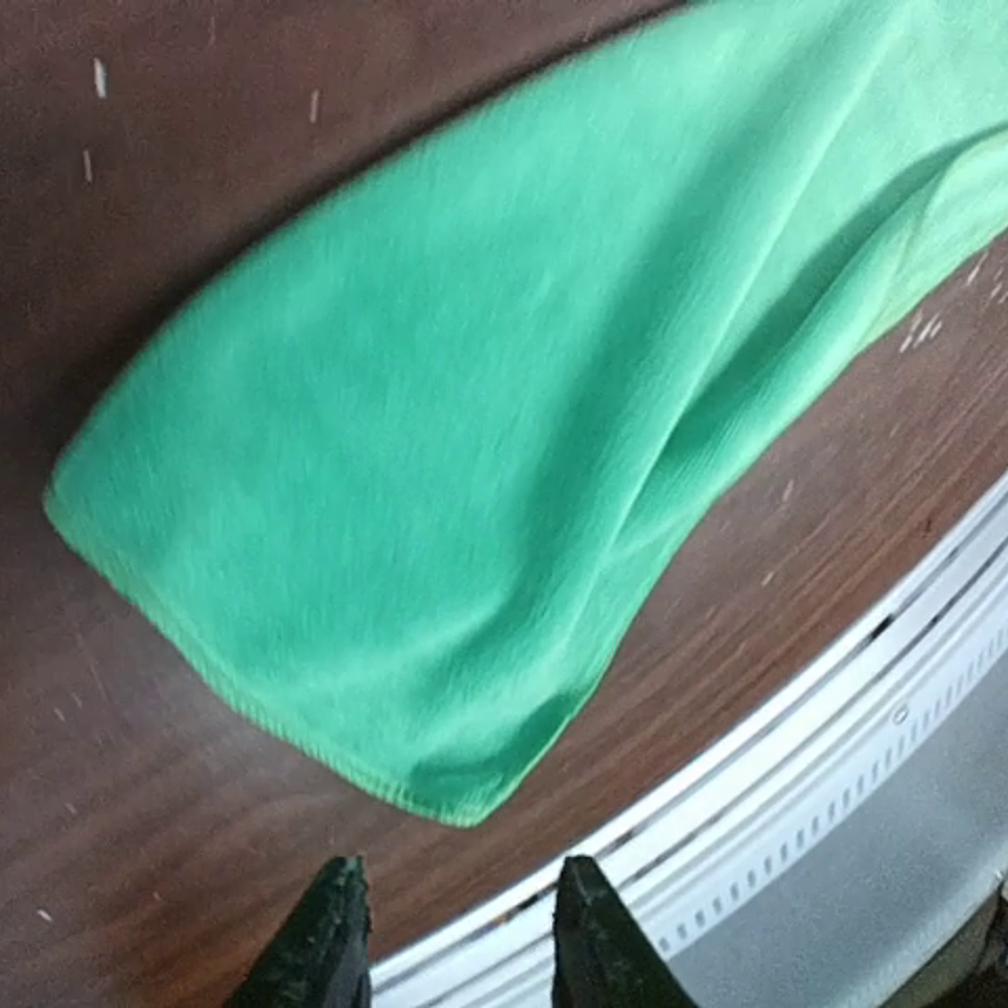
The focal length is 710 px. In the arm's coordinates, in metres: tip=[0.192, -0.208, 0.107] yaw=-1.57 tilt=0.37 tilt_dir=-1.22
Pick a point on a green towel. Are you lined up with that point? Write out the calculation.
Green towel: pixel (400, 473)
Where the gripper would land: (333, 625)
Offset right in the picture ≈ 0.019 m
Offset up in the picture ≈ 0.038 m
Picture right, in the arm's axes = (cos(yaw), sin(yaw)) = (cos(-1.57), sin(-1.57)) = (0.001, -1.000)
Picture up, in the arm's axes = (-sin(yaw), cos(yaw)) = (1.000, 0.001)
Move = offset right × picture right + offset up × picture up = 0.019 × (0.001, -1.000) + 0.038 × (1.000, 0.001) = (0.038, -0.019) m
New position = tip + move = (0.192, -0.208) + (0.038, -0.019) = (0.230, -0.227) m
Distance to move = √(0.038² + (-0.019)²) = 0.042 m
Lined up (within 0.02 m)? 0.042 ≥ 0.02, so no
